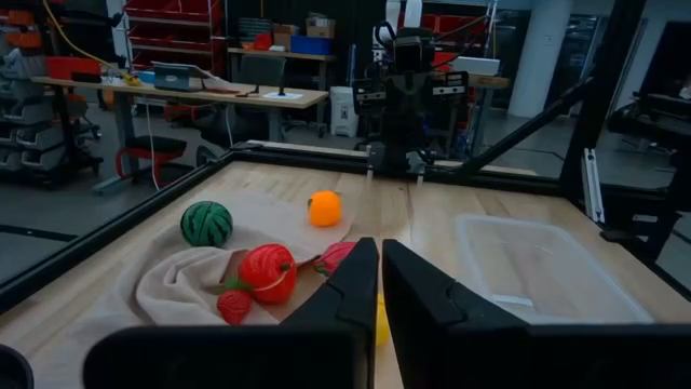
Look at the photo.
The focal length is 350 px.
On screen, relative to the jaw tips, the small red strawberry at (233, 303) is lower.
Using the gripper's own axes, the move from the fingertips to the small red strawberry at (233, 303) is 119 mm left, 153 mm down and 181 mm forward.
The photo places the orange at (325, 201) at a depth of 517 mm.
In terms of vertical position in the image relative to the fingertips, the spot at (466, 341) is further down.
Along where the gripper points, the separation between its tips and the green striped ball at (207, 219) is 294 mm.
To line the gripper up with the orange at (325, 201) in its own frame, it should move 44 mm left and 127 mm down.
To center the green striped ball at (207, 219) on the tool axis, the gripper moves 182 mm left and 116 mm down.
